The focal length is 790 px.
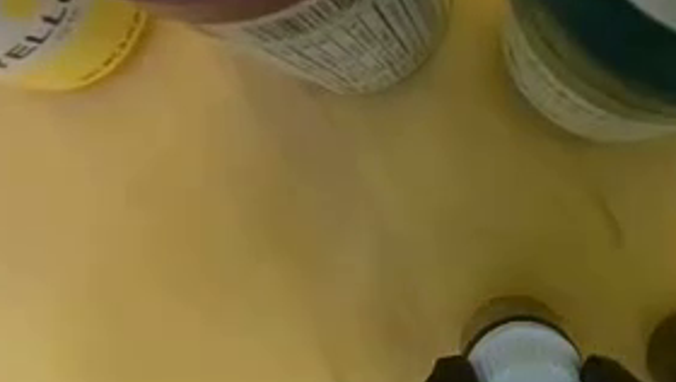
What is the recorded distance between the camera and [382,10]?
8.8 cm

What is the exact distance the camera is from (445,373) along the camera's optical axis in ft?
0.32

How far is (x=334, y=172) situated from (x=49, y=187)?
0.165 ft

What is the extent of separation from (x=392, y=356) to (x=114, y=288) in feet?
0.17

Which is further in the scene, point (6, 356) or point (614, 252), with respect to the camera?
point (6, 356)

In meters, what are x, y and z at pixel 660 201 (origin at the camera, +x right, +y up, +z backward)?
(0.055, -0.002, -0.128)

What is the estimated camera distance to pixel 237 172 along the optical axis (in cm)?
14.1

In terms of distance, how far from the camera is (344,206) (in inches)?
5.43

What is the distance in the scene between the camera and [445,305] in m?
0.14

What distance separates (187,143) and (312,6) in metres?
0.07

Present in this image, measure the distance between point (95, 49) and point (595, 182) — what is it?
0.270ft

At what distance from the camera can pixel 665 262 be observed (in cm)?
12.8

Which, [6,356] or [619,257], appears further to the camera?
[6,356]

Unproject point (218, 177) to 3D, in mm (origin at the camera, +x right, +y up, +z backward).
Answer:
(-20, 2, -142)

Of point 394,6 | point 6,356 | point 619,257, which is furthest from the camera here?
point 6,356

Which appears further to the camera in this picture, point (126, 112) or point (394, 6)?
point (126, 112)

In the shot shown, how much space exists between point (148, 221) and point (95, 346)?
2.5 centimetres

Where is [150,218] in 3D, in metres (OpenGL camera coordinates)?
(-0.032, -0.005, -0.144)

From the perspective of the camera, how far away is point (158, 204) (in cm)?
14.4

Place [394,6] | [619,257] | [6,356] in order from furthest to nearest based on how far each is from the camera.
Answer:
[6,356] > [619,257] > [394,6]

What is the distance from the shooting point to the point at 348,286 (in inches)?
5.44

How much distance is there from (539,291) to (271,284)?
0.154ft

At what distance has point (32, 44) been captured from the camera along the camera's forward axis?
0.382ft
